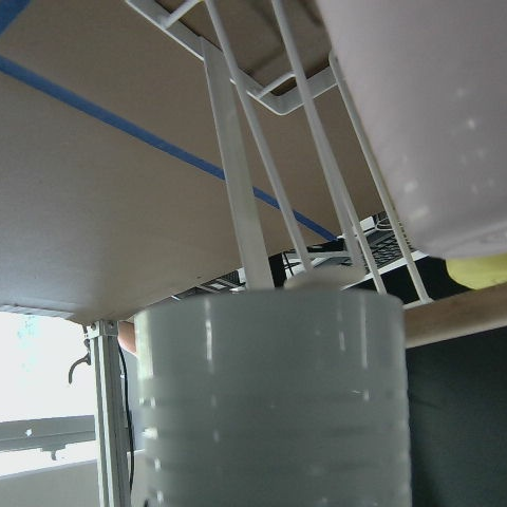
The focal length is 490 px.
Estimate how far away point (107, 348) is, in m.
0.721
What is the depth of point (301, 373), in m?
0.094
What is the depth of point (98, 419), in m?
0.681
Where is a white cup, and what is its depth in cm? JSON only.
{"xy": [275, 398], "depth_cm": 9.3}
